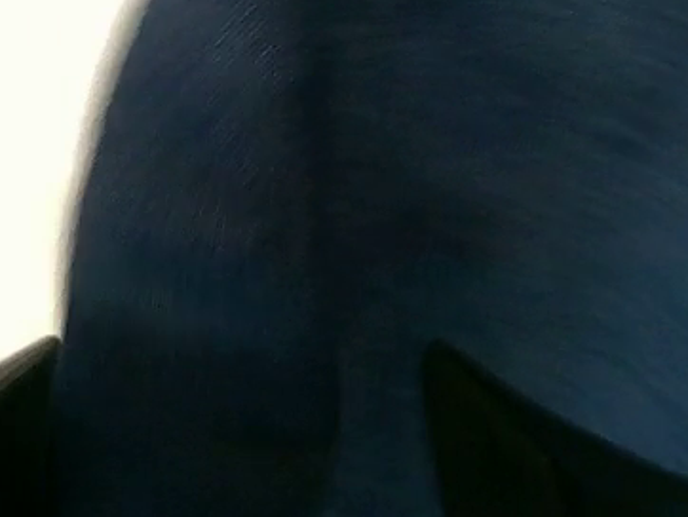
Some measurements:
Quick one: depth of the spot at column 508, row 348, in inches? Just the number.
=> 7.4
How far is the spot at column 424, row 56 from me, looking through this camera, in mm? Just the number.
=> 165
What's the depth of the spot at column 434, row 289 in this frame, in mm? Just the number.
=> 184
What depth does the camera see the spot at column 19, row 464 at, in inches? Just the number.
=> 4.5
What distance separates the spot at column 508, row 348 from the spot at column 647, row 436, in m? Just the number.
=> 0.042
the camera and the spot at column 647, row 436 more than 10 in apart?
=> no
